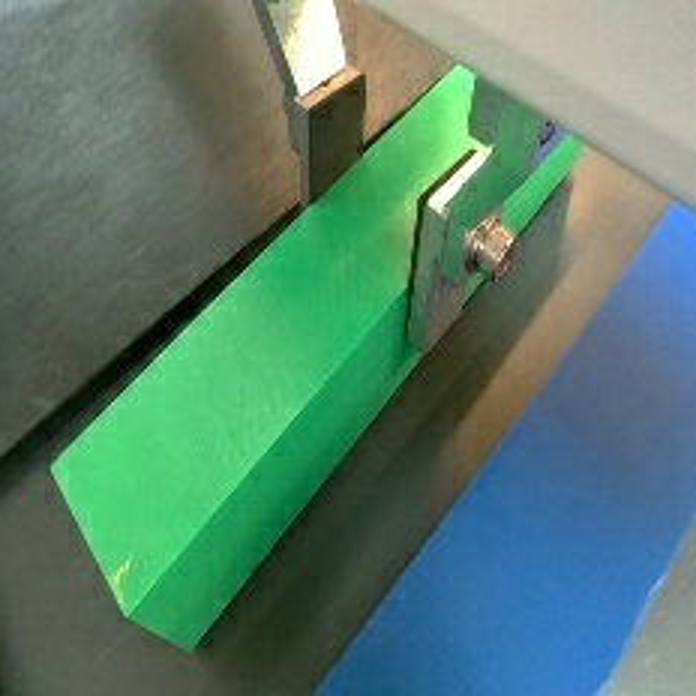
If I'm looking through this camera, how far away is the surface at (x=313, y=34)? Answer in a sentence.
Along the camera's viewing axis, the surface at (x=313, y=34) is 5.8 inches out.
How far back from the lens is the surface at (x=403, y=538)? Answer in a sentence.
The surface at (x=403, y=538) appears at a camera distance of 5.4 inches.
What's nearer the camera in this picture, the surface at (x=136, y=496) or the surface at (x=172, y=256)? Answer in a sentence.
Comparing how far the surface at (x=136, y=496) and the surface at (x=172, y=256) are from the camera, the nearer is the surface at (x=136, y=496).
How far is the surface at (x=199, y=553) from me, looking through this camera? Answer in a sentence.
From the lens, the surface at (x=199, y=553) is about 4.7 inches away.
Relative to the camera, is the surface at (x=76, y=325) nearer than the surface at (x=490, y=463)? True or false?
false
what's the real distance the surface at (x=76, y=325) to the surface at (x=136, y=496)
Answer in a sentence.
Going straight from the surface at (x=76, y=325) to the surface at (x=136, y=496) covers 2.7 inches.
